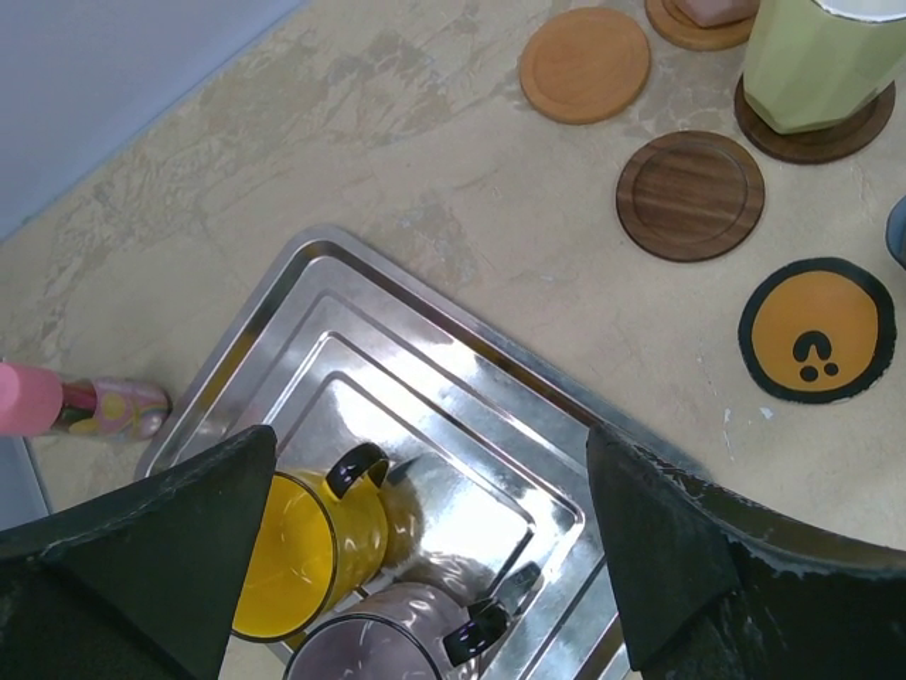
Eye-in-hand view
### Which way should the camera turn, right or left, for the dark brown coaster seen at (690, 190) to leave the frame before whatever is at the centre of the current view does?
Left

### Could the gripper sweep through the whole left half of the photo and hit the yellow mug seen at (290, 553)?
Yes

